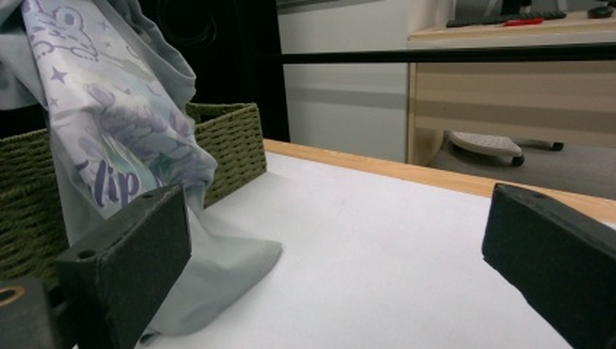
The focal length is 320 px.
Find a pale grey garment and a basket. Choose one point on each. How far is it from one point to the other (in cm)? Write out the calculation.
Pale grey garment: pixel (116, 79), depth ≈ 28.0 cm
Basket: pixel (227, 127), depth ≈ 46.3 cm
Difference in the image plane ≈ 5.5 cm
Depth difference = 46.3 − 28.0 = 18.3 cm
Straight-line distance = √(difference in the image plane² + depth difference²) = √(5.5² + 18.3²) = 19.1 cm
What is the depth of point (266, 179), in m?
0.52
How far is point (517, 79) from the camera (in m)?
1.20
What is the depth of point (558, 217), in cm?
7.2
